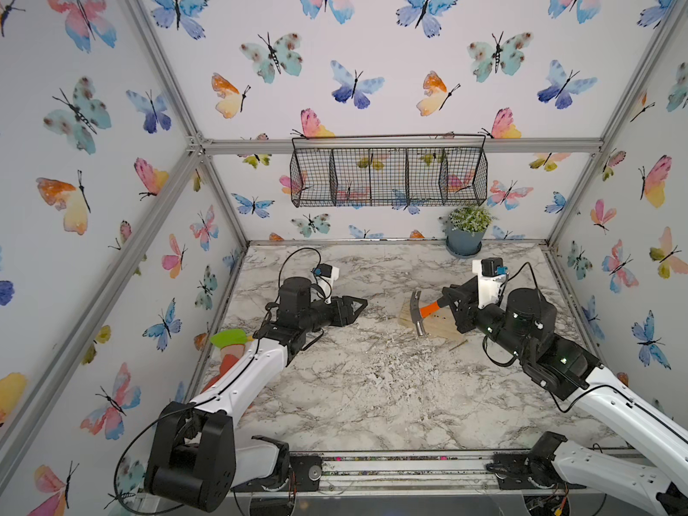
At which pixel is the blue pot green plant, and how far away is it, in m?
(465, 227), 1.099 m
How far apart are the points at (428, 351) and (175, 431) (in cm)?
67.1
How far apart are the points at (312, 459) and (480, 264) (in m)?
0.609
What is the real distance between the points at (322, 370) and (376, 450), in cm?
25.5
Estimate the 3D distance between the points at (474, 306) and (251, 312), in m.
0.748
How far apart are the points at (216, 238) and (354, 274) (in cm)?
48.2
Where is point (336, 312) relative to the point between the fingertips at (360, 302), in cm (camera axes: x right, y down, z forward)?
-4.7, 1.4, -9.4
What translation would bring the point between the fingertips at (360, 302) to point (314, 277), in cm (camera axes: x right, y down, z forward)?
-9.7, -6.5, -9.3
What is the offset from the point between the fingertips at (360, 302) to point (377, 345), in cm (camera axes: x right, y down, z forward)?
4.2, 14.0, 14.1
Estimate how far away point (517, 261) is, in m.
1.180
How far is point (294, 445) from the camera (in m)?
0.800
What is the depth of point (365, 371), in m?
0.917
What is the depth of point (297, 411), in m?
0.846
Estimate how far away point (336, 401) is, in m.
0.865
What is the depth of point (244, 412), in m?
0.485
